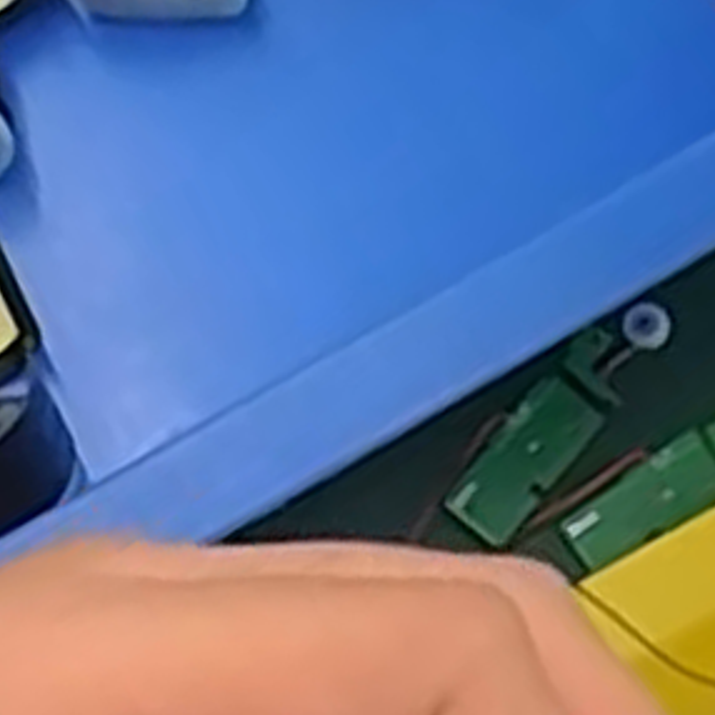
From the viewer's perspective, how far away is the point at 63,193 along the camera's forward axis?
33.7 cm

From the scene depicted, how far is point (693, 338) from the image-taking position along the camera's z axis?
31.5 cm

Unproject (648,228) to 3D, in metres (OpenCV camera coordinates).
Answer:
(0.046, -0.021, 0.279)

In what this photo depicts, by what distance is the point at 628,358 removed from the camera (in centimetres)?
31.3

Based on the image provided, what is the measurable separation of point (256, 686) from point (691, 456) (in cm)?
17.2

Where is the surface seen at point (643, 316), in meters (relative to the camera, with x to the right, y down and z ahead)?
(0.051, -0.008, 0.314)

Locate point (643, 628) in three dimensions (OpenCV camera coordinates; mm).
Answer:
(42, 40, 263)

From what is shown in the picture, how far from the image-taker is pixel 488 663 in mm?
142

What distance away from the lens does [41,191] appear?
335mm

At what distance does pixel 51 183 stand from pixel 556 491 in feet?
0.374

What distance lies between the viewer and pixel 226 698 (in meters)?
0.143

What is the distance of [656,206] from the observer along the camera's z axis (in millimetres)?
281

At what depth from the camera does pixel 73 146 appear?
34.0 cm

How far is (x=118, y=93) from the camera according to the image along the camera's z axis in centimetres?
34.5
